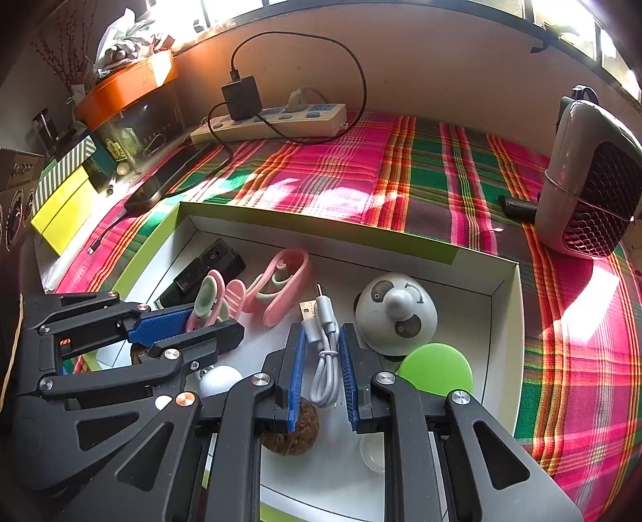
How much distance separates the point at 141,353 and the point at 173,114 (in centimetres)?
53.7

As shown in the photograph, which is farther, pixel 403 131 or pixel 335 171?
pixel 403 131

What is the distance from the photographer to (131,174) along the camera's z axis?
0.367 meters

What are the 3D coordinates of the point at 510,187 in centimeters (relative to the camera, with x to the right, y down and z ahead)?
(20.3, -8.8, 19.4)

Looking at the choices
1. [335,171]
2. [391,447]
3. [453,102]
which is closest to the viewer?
[391,447]

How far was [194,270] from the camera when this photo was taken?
0.476 ft

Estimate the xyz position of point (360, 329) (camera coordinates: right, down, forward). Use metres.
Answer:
(0.022, 0.031, 0.126)

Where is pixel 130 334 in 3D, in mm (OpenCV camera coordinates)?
(-96, 33, 96)

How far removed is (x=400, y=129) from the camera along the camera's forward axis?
283 mm

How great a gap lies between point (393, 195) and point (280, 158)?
0.459 ft

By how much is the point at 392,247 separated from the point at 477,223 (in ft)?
0.317

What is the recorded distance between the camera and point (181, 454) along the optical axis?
42 millimetres

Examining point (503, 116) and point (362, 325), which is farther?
point (503, 116)

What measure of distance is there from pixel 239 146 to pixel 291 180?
0.151m

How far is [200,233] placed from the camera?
7.76 inches

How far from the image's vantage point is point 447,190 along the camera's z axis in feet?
0.645

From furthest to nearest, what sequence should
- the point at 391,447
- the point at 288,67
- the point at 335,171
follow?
the point at 288,67
the point at 335,171
the point at 391,447

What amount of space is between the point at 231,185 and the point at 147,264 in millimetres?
125

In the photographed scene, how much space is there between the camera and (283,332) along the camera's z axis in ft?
0.450

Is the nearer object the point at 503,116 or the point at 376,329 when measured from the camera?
the point at 376,329

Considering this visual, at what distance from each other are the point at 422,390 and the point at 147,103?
594 mm

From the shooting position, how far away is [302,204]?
20.4 centimetres

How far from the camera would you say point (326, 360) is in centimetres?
11.3
